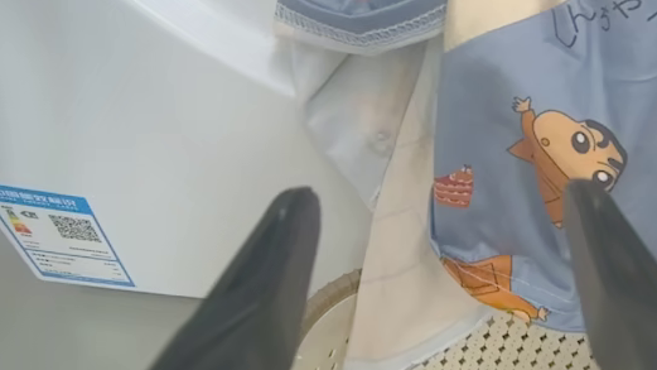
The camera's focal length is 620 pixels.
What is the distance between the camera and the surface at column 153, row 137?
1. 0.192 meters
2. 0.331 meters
2. 0.331 meters
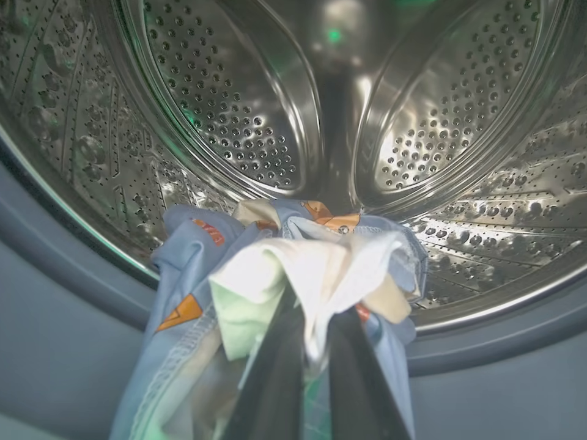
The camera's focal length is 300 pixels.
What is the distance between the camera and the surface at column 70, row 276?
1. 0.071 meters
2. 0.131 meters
2. 0.131 meters
